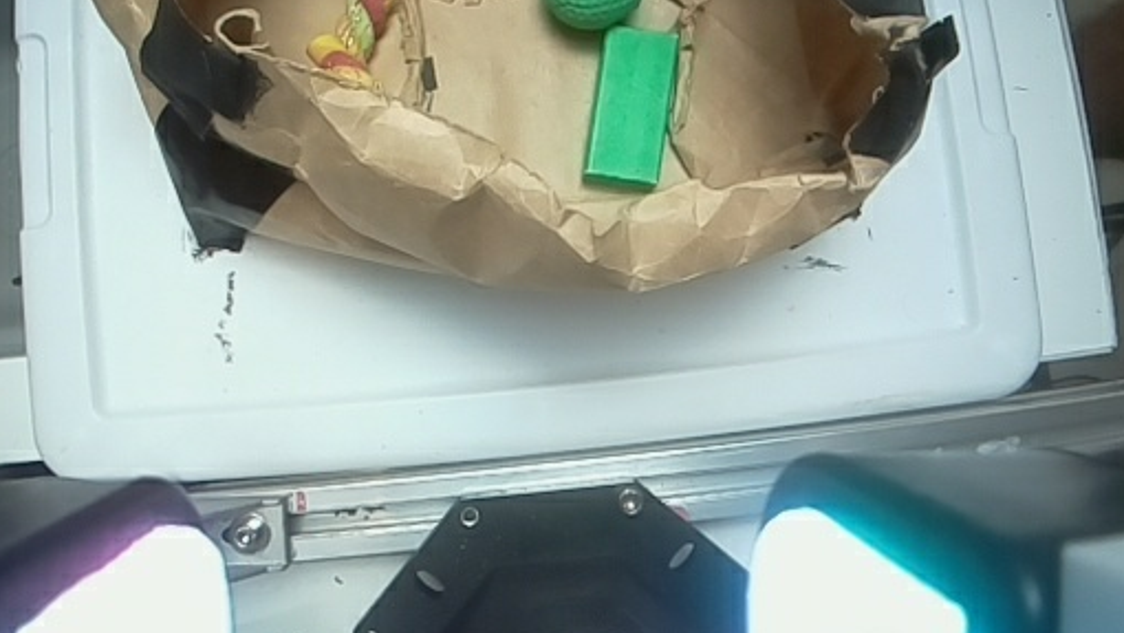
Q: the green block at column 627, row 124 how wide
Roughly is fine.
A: 3 cm
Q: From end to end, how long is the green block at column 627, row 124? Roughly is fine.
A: 6 cm
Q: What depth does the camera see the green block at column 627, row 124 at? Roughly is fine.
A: 29 cm
